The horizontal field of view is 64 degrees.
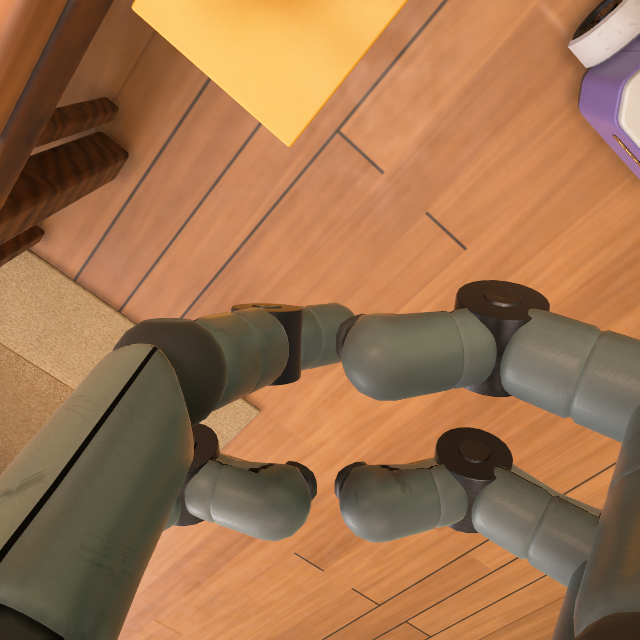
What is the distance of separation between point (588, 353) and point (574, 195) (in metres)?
1.166

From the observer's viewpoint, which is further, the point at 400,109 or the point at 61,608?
the point at 400,109

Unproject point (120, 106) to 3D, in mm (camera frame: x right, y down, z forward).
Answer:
(-417, -446, 1076)

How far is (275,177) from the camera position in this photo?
1.124 m

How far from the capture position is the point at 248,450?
1516 millimetres

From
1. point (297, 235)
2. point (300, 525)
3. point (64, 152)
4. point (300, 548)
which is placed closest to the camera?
point (300, 525)

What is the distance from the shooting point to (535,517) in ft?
0.321

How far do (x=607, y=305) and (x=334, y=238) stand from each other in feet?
2.175

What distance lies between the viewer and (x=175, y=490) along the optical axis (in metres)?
0.065

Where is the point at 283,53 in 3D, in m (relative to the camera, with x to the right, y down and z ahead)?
(-0.022, -0.158, 0.305)

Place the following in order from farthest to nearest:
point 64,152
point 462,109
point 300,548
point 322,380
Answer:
point 300,548 → point 322,380 → point 462,109 → point 64,152

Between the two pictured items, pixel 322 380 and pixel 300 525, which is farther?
pixel 322 380

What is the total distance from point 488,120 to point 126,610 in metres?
1.135

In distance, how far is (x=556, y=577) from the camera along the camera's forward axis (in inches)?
3.82

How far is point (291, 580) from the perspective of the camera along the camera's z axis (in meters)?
1.795

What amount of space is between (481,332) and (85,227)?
50.59 inches

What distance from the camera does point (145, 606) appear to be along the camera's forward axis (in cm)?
193.2

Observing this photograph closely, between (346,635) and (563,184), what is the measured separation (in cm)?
174.2

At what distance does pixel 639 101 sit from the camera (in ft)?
2.560

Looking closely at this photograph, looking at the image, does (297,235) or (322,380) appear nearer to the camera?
(297,235)

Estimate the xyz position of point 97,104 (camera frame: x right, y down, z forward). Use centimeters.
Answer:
(-43.6, -42.3, 101.0)

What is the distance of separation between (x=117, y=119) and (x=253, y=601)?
1.653 meters

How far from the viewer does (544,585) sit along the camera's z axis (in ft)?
5.618
